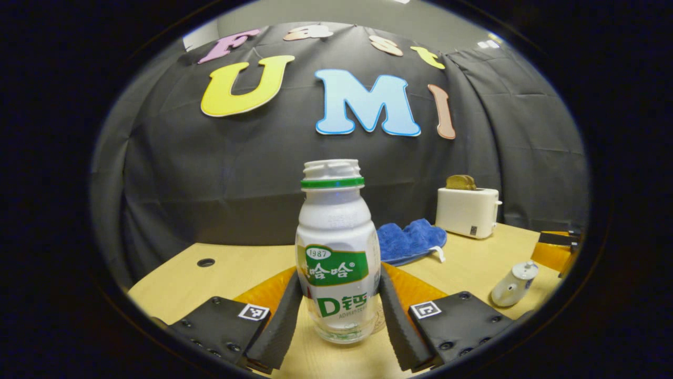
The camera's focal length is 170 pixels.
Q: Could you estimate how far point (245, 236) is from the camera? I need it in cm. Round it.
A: 38cm
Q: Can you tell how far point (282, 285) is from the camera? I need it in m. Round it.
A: 0.10m
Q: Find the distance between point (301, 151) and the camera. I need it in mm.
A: 390mm
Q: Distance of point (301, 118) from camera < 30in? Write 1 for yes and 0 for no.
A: 1
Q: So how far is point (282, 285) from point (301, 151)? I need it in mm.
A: 351mm
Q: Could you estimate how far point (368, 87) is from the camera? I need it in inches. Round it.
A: 16in
